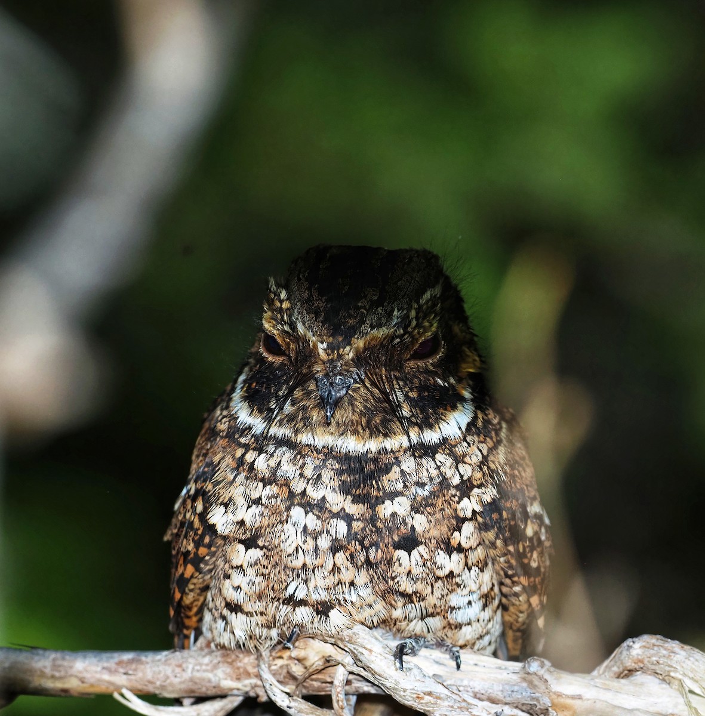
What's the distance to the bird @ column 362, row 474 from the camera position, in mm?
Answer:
278
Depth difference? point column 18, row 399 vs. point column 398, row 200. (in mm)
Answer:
78
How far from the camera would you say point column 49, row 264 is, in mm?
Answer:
352
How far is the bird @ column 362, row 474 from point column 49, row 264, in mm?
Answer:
136
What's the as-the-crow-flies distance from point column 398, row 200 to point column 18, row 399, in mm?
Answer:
161
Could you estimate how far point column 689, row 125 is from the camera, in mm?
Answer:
311
